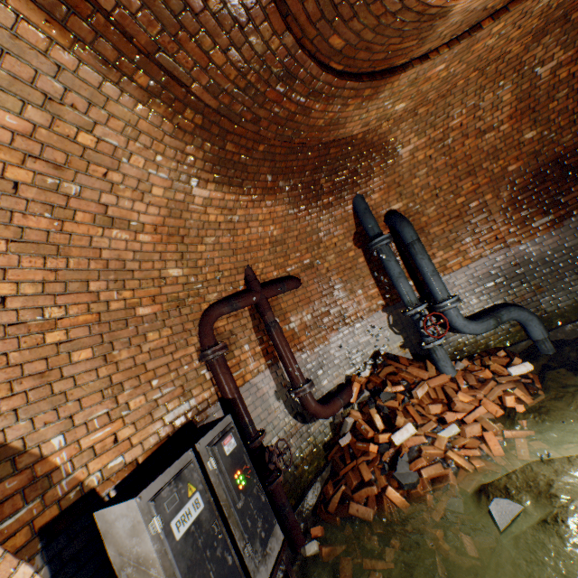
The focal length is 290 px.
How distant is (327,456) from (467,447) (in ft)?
6.33

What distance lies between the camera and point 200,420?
3.20 metres

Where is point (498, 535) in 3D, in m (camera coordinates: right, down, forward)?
(2.04, 2.40, 2.82)

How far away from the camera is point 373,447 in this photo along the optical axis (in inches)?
153

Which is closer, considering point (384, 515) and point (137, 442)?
point (137, 442)

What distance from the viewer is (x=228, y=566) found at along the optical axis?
2168mm

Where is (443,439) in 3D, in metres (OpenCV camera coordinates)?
(2.00, 1.94, 3.73)

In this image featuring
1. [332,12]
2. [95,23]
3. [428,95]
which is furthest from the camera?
[428,95]

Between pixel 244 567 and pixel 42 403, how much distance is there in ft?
6.65

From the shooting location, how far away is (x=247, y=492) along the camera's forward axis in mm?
2656

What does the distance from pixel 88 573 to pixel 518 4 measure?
6.17 metres

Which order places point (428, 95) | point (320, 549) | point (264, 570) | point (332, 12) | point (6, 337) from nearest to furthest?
point (6, 337) < point (332, 12) < point (264, 570) < point (320, 549) < point (428, 95)

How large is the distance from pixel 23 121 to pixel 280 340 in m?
3.35

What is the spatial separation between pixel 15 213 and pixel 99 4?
4.30 ft

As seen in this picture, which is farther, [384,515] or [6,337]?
[384,515]

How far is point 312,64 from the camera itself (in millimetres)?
2488

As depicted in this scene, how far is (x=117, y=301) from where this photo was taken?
8.79ft

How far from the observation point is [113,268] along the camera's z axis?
260cm

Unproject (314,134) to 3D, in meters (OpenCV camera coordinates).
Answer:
(0.31, -1.86, 3.48)

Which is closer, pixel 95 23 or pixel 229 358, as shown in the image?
pixel 95 23

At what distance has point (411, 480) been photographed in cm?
335

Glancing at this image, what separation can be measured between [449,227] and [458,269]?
830 mm

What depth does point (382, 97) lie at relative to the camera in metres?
3.41
